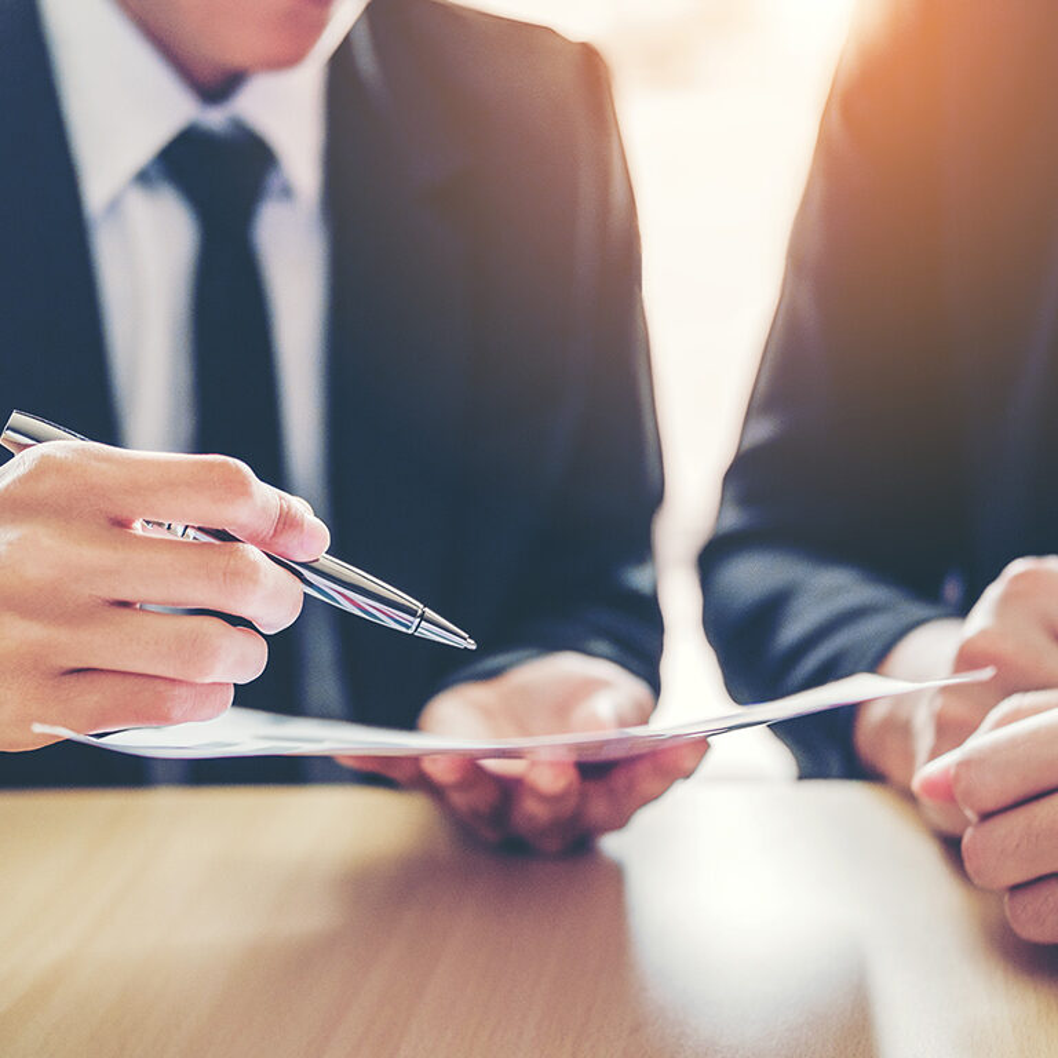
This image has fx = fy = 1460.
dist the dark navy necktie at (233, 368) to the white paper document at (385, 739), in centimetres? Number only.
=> 25.8
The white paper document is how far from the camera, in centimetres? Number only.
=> 43.4
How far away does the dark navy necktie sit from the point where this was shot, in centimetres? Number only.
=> 63.8
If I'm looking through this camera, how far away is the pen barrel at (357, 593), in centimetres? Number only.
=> 44.0
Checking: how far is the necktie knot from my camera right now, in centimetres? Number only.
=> 64.0
